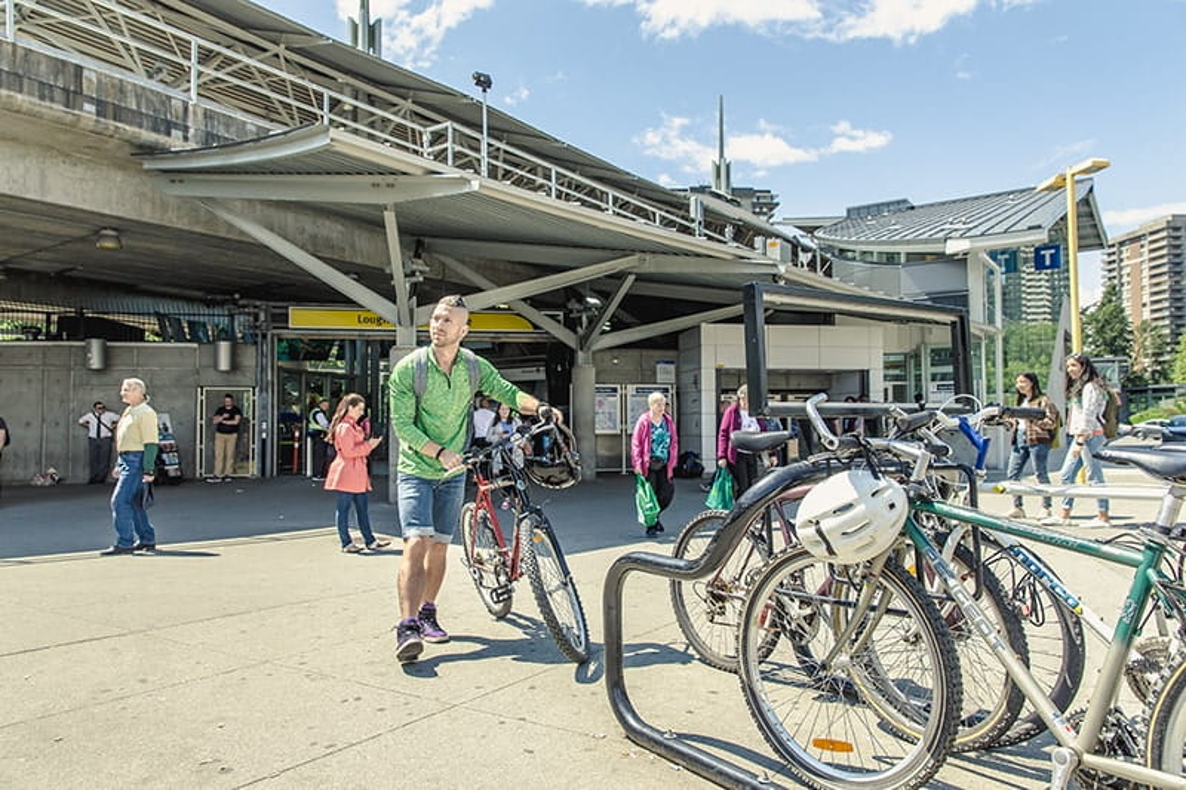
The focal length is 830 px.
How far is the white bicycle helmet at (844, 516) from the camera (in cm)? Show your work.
Endpoints: (795, 516), (907, 516)
Real size ≈ 33.8 cm
Size in pixels = 907 - 795 = 112 px
Depth = focal length × real size / size in pixels = 830 × 33.8 / 112 = 250.5 cm
